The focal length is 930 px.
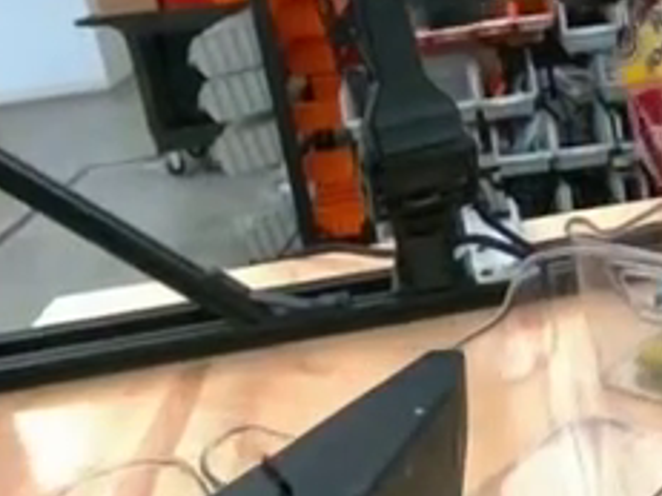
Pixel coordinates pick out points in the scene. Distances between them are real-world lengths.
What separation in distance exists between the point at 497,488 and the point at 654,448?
0.309ft

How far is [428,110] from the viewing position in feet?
2.262

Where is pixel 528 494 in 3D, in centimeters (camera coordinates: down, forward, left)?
(13.7, 50.5, -10.9)

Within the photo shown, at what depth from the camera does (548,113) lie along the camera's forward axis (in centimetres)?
262.0

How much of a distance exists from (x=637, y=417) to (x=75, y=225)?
17.07 inches

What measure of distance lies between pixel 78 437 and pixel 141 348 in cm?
9.9

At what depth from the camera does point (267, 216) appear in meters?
3.254

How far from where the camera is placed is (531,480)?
1.702ft

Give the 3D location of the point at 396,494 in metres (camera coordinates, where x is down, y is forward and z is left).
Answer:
(0.020, 0.077, -0.006)

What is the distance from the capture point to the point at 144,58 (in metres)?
3.744

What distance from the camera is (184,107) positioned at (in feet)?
12.509

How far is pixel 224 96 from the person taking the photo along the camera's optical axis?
3.019 metres

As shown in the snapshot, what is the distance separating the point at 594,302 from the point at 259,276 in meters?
0.366

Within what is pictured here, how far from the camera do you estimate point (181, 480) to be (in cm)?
61.0

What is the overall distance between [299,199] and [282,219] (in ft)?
0.861

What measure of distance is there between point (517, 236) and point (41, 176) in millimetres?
368

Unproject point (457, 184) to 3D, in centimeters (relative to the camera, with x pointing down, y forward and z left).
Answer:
(-4.8, 71.3, -9.8)

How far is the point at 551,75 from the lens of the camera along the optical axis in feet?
8.792
